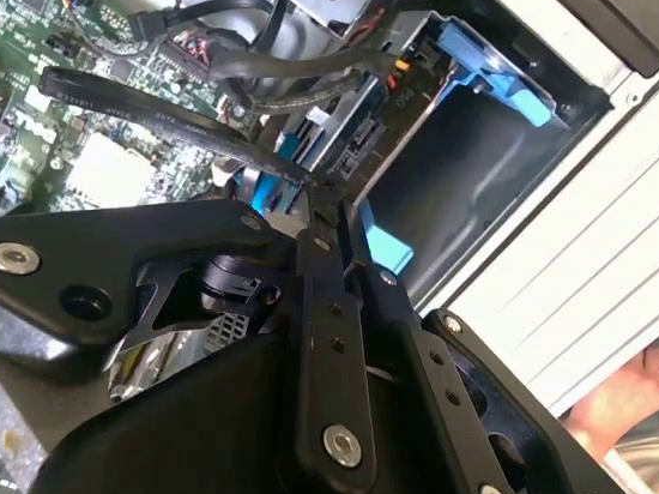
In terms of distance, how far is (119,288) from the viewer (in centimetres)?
7.2

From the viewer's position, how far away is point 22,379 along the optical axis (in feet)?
0.206

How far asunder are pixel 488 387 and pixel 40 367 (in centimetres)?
8.5

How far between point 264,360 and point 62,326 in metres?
0.033

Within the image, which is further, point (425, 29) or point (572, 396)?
point (572, 396)

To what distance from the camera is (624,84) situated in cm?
15.6

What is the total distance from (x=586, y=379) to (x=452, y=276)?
1.087ft

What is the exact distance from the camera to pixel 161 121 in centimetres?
13.9

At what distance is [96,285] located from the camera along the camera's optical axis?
2.75 inches

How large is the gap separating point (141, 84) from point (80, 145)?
0.193ft

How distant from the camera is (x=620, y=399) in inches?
23.01

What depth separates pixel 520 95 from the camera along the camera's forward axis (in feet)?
0.538

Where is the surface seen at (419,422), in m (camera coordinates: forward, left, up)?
(0.080, -0.015, -0.029)

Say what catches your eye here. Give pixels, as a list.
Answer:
- black wire [169, 116]

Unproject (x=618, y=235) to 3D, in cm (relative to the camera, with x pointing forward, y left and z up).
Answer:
(37.3, -22.3, 0.9)

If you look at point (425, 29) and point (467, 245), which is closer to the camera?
point (425, 29)

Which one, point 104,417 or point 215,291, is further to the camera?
point 215,291

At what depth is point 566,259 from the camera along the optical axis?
38.1cm
